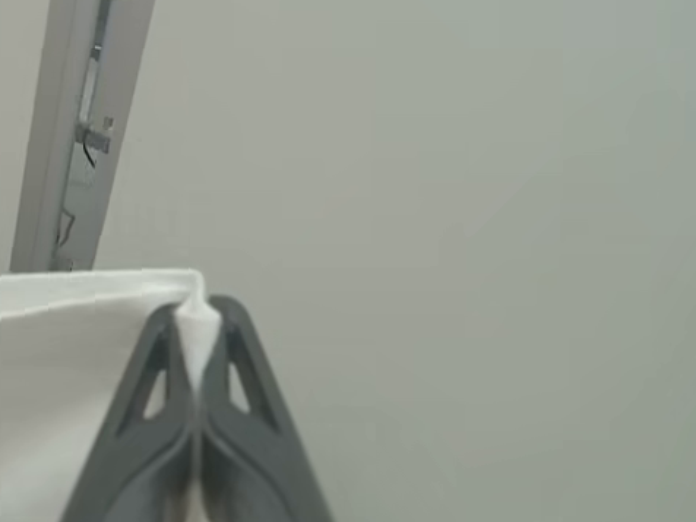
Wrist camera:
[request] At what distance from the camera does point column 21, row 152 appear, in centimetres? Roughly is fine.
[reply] 53 centimetres
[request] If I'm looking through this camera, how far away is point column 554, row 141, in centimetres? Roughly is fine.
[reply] 58 centimetres
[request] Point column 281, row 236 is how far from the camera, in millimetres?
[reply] 589 millimetres
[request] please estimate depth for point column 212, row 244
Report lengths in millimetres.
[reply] 587 millimetres
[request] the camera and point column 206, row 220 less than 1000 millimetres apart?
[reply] yes
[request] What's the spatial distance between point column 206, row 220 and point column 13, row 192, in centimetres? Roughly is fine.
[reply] 16 centimetres
